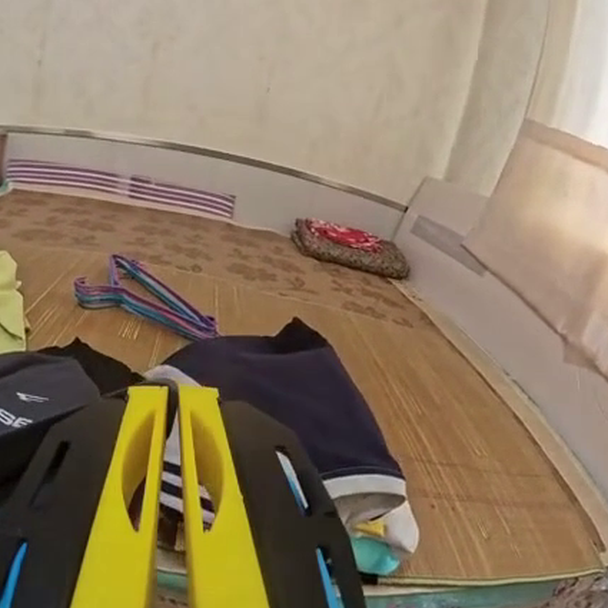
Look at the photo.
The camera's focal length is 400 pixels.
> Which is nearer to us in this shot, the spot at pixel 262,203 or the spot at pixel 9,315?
the spot at pixel 9,315
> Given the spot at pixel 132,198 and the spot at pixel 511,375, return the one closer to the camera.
the spot at pixel 511,375
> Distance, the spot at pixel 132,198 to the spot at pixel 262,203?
0.79 meters
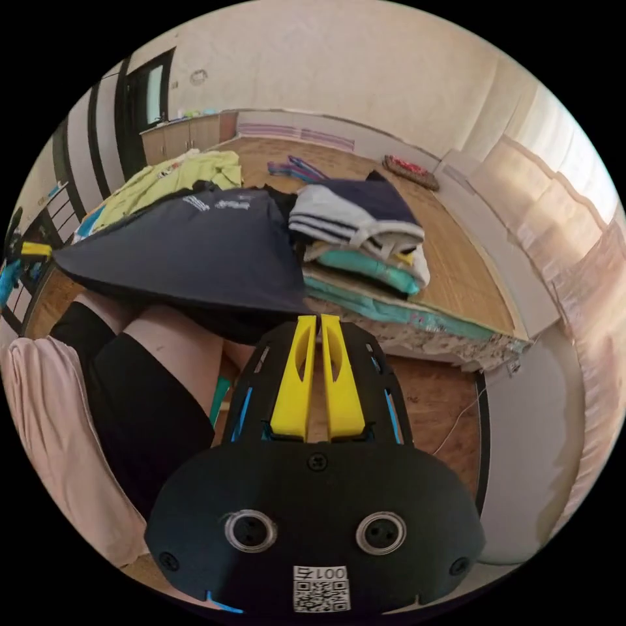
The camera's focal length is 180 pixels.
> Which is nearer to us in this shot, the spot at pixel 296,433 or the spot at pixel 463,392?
the spot at pixel 296,433
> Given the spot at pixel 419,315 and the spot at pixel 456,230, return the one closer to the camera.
the spot at pixel 419,315
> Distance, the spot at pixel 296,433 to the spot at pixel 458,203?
2.25 meters
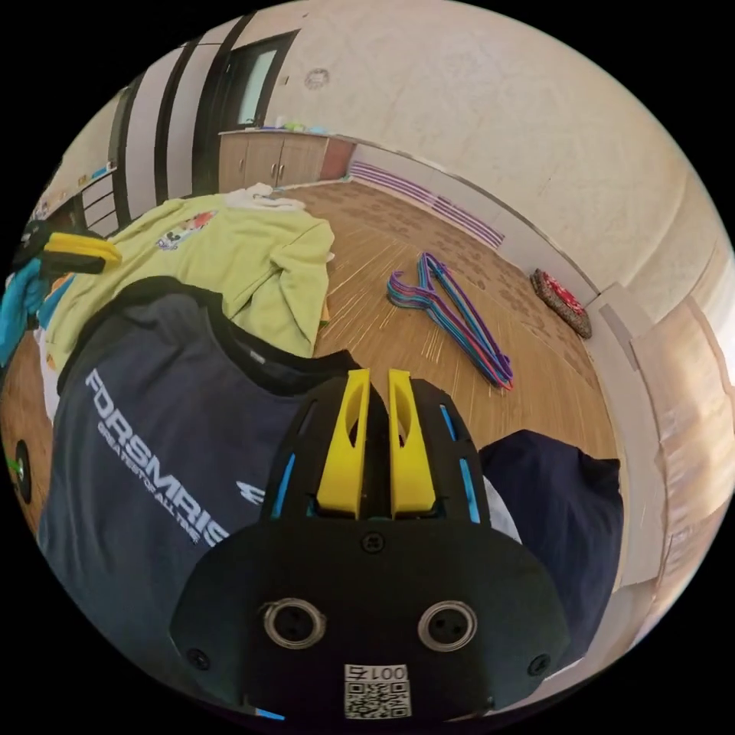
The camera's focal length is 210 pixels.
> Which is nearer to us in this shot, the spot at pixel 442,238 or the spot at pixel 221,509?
the spot at pixel 221,509
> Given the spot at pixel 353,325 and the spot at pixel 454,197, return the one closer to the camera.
the spot at pixel 353,325
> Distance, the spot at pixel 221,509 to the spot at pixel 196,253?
0.42 meters
